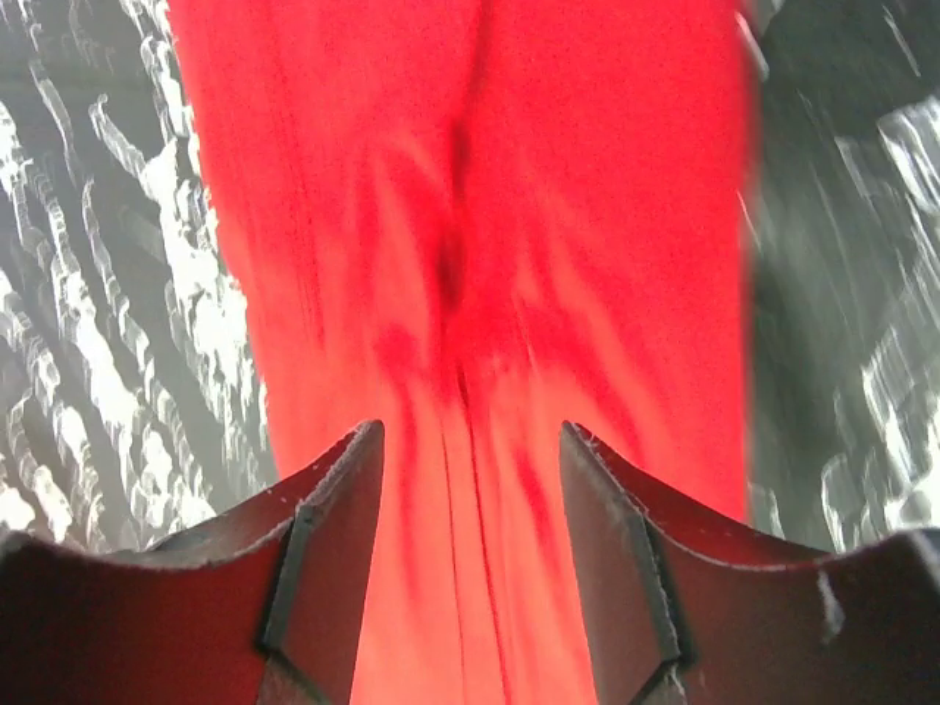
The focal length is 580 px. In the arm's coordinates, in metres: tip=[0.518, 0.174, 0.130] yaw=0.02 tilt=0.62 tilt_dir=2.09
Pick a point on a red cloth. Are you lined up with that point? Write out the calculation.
Red cloth: at (478, 204)
Going straight down, the gripper lands at: (558, 318)
Offset right in the picture ~ -0.036 m
Offset up in the picture ~ 0.049 m
Picture right, in the arm's axes = (cos(yaw), sin(yaw)) = (cos(0.02), sin(0.02)) = (1.000, 0.020)
Picture up, in the arm's axes = (-sin(yaw), cos(yaw)) = (-0.020, 1.000)
Move = offset right * picture right + offset up * picture up = -0.036 * (1.000, 0.020) + 0.049 * (-0.020, 1.000) = (-0.037, 0.048) m
Goal = tip + move = (0.518, 0.174) + (-0.037, 0.048) = (0.481, 0.222) m
Length of the move = sqrt((-0.037)**2 + 0.048**2) = 0.061 m
Lined up (within 0.02 m)? 0.061 >= 0.02, so no
